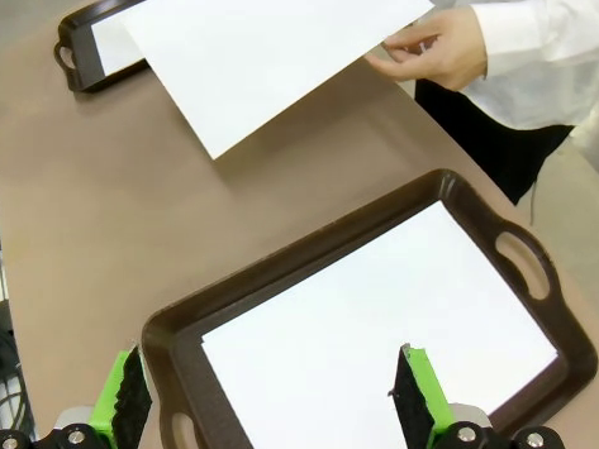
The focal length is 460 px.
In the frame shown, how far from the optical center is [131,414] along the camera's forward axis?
11.7 centimetres

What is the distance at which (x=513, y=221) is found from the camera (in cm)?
47.7

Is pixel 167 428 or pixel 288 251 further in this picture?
pixel 288 251

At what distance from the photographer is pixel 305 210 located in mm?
525

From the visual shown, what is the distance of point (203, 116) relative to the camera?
444 mm

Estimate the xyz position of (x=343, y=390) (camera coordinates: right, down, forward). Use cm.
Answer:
(4.3, 15.6, 41.0)

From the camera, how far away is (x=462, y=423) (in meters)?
0.10

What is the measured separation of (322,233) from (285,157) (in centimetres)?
13.5

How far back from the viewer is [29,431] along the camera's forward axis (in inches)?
21.06

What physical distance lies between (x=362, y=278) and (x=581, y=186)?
1388 mm

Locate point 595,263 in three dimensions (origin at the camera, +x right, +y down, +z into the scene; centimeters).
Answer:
(98.6, 13.0, 129.3)

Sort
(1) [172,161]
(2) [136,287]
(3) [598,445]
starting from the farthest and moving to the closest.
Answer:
(1) [172,161] > (2) [136,287] > (3) [598,445]

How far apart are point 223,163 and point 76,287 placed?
241 millimetres

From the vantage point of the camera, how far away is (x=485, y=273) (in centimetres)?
45.6

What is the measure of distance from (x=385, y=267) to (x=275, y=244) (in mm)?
124

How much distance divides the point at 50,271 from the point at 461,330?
486mm

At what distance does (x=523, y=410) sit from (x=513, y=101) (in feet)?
1.45

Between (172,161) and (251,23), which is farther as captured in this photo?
(172,161)

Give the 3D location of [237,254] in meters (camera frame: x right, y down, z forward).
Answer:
(-0.069, 0.034, 0.504)

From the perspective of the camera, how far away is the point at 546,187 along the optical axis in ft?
4.78

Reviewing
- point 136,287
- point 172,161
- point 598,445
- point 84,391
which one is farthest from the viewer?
point 172,161

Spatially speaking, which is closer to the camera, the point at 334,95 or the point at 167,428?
the point at 167,428

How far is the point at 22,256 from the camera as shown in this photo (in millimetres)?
532
